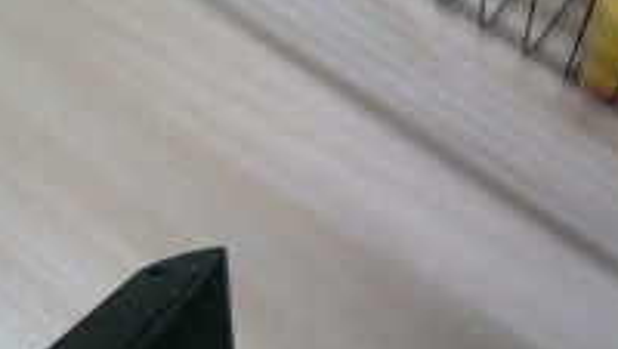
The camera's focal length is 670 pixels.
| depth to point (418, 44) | 184 millimetres. |
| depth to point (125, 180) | 185 millimetres. |
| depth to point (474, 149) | 170 millimetres. |
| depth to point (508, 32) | 180 millimetres. |
